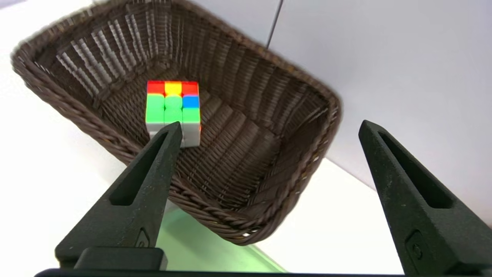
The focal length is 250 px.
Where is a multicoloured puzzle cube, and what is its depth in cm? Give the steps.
Location: (173, 109)
Edges: (145, 113), (200, 115)
Span in pixels = sqrt((200 - 145)^2 + (115 - 113)^2) = 55 px
Actual span ≈ 5.4 cm
Distance from the camera = focal length * actual span / span in pixels = 250 * 5.4 / 55 = 24.5 cm
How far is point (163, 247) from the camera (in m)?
0.253
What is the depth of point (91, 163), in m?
0.289
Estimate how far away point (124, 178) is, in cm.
8.5
